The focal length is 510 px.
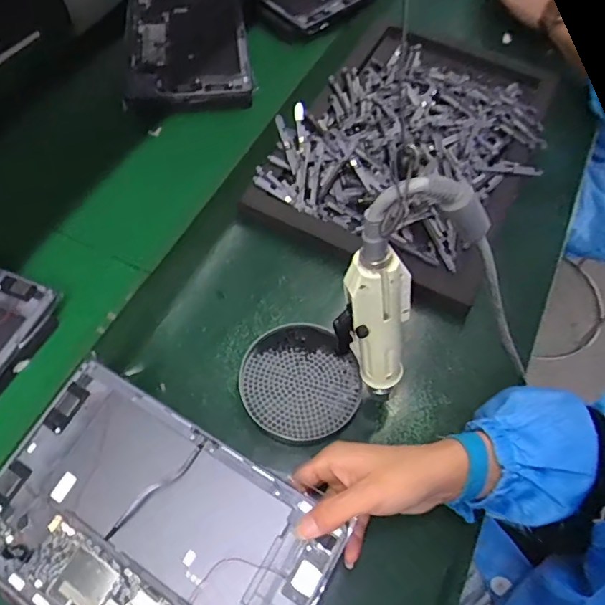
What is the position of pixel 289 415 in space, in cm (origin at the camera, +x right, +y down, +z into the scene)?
(-1.2, 10.5, 47.3)

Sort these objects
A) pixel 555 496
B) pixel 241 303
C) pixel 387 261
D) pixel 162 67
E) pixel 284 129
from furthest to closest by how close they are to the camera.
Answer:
pixel 162 67
pixel 284 129
pixel 241 303
pixel 555 496
pixel 387 261

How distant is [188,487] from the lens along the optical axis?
1.284 feet

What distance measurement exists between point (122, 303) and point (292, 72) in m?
0.397

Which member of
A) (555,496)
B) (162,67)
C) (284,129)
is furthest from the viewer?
(162,67)

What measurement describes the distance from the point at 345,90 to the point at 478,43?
0.295m

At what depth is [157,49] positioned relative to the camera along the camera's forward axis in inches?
27.92

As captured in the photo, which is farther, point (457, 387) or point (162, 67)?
point (162, 67)

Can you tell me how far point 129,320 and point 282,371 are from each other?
16.3 cm

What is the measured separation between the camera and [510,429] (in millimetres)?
398

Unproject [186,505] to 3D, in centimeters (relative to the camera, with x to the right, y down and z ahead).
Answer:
(-8.8, 15.4, 38.7)

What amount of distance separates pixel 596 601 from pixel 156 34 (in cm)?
79.3

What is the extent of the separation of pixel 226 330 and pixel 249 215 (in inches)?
5.34

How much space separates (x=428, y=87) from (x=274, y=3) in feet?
1.023

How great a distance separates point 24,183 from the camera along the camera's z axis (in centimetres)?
61.2

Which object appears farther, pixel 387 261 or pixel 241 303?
pixel 241 303

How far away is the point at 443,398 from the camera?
1.627 ft

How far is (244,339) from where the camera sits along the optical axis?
1.694 feet

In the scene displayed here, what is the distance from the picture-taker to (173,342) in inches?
19.95

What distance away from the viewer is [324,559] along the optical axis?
0.361 metres

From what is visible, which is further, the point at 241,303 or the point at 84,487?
the point at 241,303

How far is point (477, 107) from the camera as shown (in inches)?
24.74

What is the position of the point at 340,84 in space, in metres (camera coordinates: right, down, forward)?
(0.049, -0.281, 0.658)
